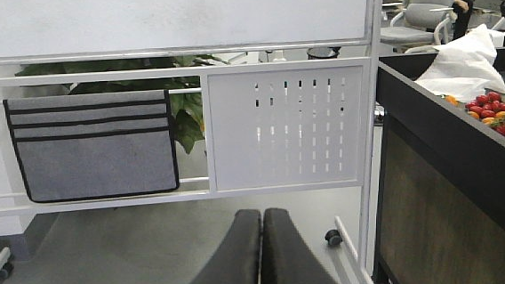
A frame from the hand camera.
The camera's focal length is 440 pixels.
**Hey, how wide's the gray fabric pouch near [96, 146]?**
0.401 m.

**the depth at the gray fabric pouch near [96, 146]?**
1.158 m.

